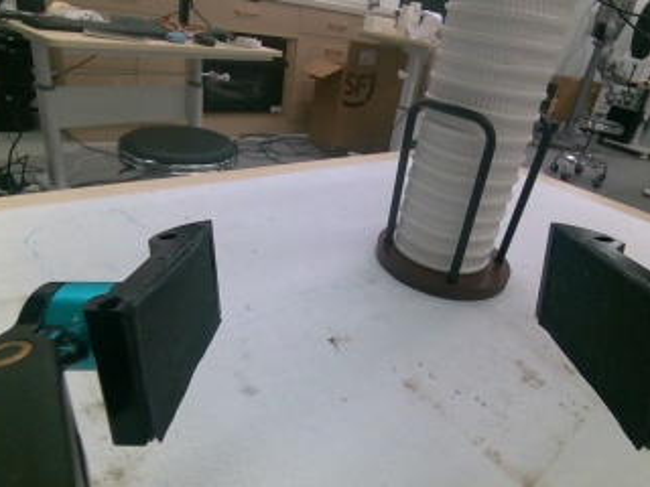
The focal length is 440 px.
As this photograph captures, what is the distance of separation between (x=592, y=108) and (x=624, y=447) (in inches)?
177.32

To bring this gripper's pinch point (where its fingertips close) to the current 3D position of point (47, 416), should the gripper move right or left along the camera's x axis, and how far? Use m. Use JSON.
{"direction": "left", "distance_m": 0.045}

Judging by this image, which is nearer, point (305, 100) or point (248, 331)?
point (248, 331)

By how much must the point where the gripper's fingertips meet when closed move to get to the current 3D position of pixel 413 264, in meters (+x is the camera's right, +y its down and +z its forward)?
(0.052, 0.010, 0.216)

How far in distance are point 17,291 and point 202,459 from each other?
0.529 ft

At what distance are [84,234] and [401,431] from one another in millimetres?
260

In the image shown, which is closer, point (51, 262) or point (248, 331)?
point (248, 331)

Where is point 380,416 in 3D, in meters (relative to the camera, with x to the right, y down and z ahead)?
(0.027, 0.084, 0.213)

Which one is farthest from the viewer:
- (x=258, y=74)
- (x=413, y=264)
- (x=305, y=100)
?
(x=305, y=100)

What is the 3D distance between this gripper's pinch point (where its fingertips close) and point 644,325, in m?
0.058

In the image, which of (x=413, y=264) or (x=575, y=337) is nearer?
(x=575, y=337)

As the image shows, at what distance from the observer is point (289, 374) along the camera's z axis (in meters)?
0.230

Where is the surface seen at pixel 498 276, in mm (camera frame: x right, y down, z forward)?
(133, 26, 333)

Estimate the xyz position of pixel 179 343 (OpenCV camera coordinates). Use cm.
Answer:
(-2.7, 1.9, 8.3)

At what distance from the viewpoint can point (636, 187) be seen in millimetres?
3063

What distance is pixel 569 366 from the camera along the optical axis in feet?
0.872

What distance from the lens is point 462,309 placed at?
1.001ft

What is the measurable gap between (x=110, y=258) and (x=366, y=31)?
7.427 ft

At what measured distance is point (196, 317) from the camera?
9.1cm

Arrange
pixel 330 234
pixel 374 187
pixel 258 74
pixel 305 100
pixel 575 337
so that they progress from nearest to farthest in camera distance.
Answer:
pixel 575 337 → pixel 330 234 → pixel 374 187 → pixel 258 74 → pixel 305 100

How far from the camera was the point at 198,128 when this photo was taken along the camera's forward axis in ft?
4.398

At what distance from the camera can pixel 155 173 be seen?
3.666 ft

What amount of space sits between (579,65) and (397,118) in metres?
2.671

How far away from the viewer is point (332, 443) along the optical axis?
0.196 meters

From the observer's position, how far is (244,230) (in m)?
0.366

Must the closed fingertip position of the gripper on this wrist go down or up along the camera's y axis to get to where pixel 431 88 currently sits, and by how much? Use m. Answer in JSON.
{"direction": "up", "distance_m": 0.112}

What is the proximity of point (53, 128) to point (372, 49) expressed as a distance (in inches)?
66.00
